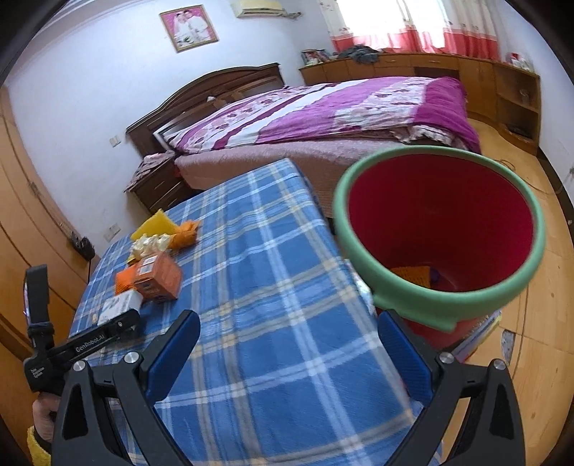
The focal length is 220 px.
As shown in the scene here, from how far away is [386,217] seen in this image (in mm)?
312

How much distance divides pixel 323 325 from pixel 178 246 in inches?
9.94

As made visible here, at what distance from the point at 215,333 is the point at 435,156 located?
1.174 feet

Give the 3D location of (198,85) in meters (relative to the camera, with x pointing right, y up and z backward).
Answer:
(-0.918, 1.686, -1.662)

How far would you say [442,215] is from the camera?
0.950 feet

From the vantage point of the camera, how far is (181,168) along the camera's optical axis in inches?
59.95

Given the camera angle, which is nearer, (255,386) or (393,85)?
(255,386)

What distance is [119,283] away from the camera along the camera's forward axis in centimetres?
26.0

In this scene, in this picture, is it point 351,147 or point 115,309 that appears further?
point 351,147

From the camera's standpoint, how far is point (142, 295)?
238 millimetres

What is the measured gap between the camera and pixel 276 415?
0.416 ft

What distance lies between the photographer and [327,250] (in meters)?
0.225

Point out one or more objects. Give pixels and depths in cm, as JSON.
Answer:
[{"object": "box", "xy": [118, 305], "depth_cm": 21.3}, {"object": "nightstand", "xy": [157, 182], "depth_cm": 149.8}, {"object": "purple cover", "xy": [323, 111], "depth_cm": 73.0}]

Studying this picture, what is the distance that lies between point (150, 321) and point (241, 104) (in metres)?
2.273

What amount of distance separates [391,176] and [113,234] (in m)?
2.182

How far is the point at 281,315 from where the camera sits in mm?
189

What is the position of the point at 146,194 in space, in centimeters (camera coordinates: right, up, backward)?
(-112.6, 43.9, -145.1)

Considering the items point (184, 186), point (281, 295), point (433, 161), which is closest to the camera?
point (281, 295)
